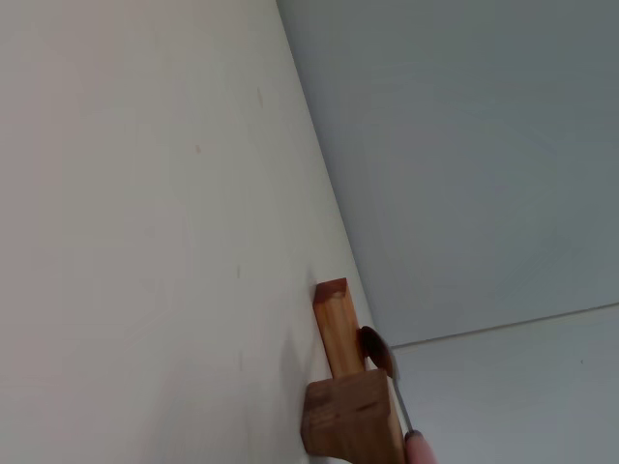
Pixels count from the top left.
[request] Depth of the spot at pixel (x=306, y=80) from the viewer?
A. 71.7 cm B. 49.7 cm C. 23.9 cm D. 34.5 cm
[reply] B.
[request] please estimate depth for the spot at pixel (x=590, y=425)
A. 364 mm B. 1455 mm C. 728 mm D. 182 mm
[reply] C.
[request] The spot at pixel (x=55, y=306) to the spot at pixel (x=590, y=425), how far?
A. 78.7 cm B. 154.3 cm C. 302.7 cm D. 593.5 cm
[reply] A.
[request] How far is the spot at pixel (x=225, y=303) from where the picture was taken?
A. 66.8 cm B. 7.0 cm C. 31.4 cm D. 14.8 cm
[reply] D.
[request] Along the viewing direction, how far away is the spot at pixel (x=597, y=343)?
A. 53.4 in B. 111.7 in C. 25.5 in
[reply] C.
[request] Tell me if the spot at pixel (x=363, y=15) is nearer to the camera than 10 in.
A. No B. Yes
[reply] A.
